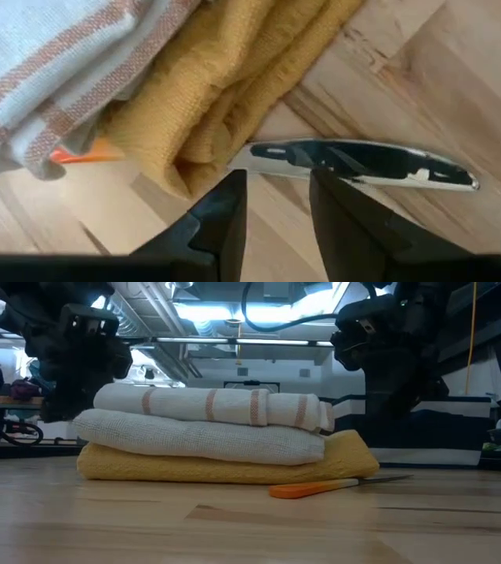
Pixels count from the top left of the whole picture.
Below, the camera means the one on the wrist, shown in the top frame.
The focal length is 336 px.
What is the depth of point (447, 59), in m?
0.137
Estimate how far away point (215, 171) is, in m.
0.160
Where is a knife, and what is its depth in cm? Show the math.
Location: (355, 163)
Endpoints: (238, 154), (466, 170)
Apparent size = sqrt((466 - 238)**2 + (170 - 154)**2) = 229 px
Physical size ~ 10.1 cm
Distance from the camera = focal length * physical size / apparent size = 336 * 10.1 / 229 = 14.8 cm
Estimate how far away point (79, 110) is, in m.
0.120
